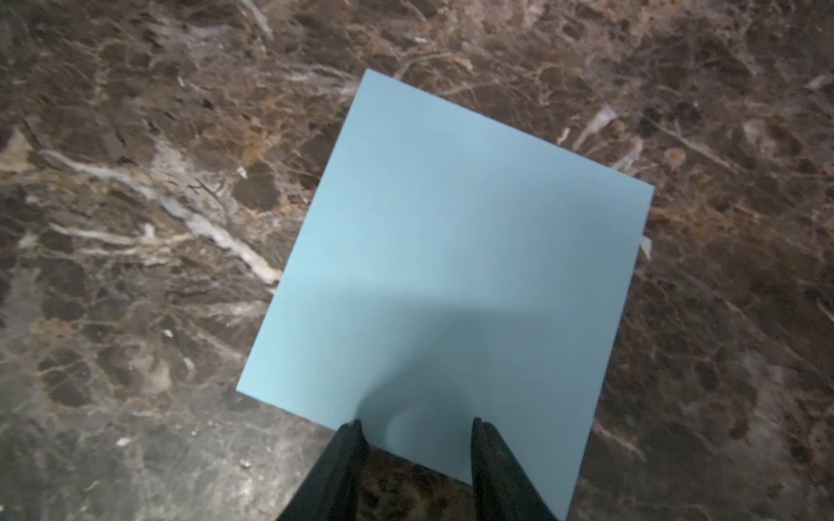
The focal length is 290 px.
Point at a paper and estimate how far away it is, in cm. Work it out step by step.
Pixel: (451, 248)
Opposite edges: (399, 455), (528, 135)
Apparent size = √((528 − 399)² + (455 − 135)²) = 345 px
Real size ≈ 12.0 cm
Distance = focal length × real size / apparent size = 290 × 12.0 / 345 = 10.1 cm
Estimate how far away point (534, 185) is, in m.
0.113
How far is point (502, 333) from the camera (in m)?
0.106
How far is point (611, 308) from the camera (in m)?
0.110
